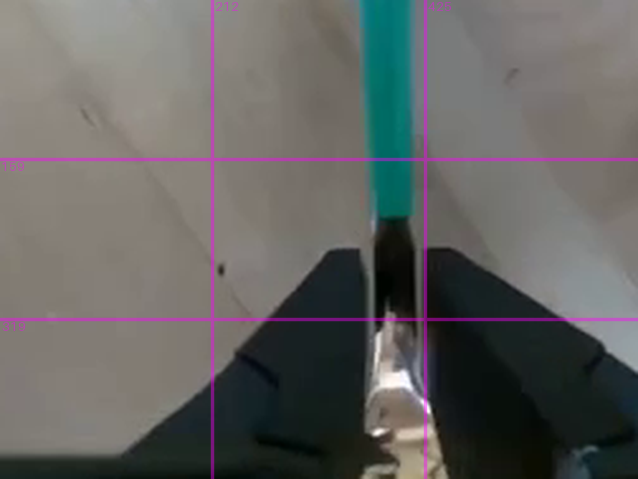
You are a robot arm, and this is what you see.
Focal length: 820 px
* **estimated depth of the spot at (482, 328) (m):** 0.083
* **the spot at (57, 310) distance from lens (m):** 0.123
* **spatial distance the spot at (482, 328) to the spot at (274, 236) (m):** 0.044
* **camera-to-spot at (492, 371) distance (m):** 0.078
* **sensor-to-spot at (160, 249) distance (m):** 0.120
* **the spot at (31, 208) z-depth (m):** 0.119
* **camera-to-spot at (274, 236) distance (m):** 0.120
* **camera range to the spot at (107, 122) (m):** 0.116
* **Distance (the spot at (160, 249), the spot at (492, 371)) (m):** 0.059
